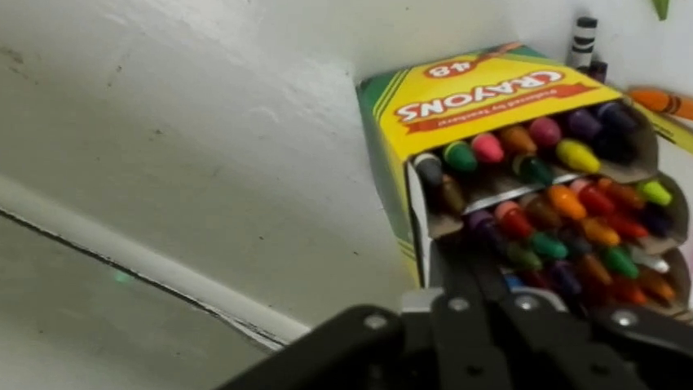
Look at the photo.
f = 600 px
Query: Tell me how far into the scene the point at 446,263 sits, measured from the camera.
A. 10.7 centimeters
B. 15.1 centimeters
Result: B. 15.1 centimeters
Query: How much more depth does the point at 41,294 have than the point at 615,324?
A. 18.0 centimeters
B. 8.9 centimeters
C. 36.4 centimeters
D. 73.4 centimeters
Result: A. 18.0 centimeters
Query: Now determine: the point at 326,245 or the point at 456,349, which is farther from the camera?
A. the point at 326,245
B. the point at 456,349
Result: A. the point at 326,245
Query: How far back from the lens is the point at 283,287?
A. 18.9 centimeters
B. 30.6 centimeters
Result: B. 30.6 centimeters
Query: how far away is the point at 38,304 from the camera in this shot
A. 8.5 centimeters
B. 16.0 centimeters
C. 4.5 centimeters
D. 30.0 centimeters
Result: D. 30.0 centimeters
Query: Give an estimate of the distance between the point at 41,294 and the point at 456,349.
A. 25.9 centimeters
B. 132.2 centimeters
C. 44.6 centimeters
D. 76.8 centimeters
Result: A. 25.9 centimeters
